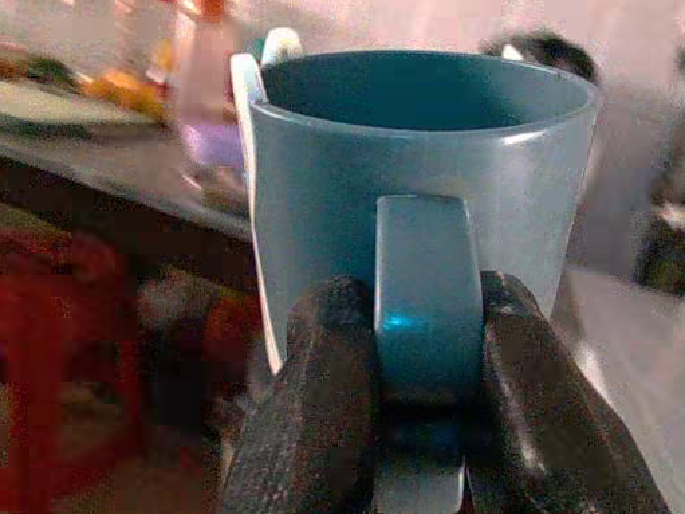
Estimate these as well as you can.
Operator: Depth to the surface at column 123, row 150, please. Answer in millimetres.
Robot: That's 829 mm.
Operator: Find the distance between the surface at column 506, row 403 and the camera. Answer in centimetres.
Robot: Depth: 6.3 cm.
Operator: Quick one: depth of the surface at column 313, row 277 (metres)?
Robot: Close to 0.107 m.
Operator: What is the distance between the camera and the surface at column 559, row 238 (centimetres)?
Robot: I'd estimate 11.7 cm.
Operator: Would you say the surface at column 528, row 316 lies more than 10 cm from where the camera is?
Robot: no
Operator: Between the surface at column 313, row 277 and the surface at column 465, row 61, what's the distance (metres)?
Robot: Somewhere around 0.097 m.
